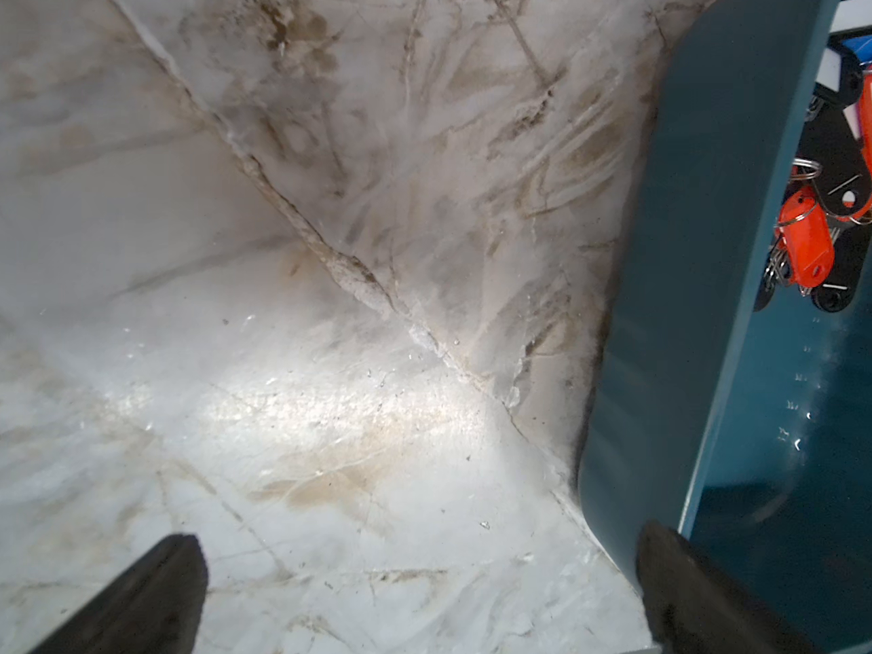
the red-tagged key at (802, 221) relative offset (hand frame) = 16.5 centimetres to the right; 2.5 centimetres up; 12.8 centimetres forward
